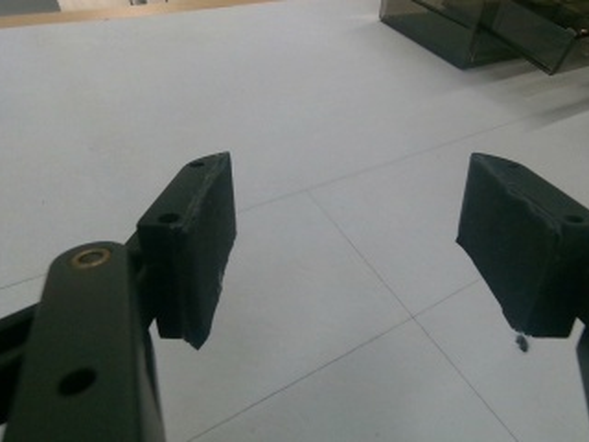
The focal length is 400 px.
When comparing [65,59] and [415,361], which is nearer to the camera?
[415,361]

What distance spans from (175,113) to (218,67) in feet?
0.253

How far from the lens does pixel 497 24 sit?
31.4 cm

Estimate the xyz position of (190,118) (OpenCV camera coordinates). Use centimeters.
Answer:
(-6.9, -6.9, 27.4)

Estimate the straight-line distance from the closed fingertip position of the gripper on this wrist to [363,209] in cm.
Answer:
11.2

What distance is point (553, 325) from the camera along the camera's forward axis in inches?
3.23

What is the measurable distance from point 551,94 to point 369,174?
209 mm

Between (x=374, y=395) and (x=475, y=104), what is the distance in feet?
0.829

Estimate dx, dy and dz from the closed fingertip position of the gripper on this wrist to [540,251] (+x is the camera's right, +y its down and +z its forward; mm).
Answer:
(38, 11, -29)

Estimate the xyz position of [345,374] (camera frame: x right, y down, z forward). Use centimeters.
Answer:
(2.0, 5.9, 15.1)

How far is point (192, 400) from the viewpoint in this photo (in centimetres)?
14.4

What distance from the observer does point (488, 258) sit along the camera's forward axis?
0.101 meters

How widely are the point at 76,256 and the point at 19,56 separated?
1.074 feet

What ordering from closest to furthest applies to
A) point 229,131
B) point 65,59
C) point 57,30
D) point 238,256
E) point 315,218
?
point 238,256 < point 315,218 < point 229,131 < point 65,59 < point 57,30

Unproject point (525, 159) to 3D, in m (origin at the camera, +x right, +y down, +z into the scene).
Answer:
(0.155, -0.041, 0.256)

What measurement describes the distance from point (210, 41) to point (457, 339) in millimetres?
329

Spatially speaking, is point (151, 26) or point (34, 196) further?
point (151, 26)

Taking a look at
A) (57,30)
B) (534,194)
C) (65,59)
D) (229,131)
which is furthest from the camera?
(57,30)

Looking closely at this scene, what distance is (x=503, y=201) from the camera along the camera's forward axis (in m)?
0.093

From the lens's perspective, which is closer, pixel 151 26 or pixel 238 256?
pixel 238 256

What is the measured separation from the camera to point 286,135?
26.4 cm

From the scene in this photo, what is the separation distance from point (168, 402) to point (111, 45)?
0.317m

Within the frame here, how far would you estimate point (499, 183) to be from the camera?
0.095 m

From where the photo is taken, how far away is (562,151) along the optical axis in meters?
0.263

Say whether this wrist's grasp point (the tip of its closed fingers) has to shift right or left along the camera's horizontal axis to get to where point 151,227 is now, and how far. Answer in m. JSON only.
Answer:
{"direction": "left", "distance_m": 0.040}

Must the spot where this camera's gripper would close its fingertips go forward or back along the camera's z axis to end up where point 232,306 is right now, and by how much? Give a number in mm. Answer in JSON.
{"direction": "forward", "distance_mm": 64}

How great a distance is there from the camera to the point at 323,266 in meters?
0.188
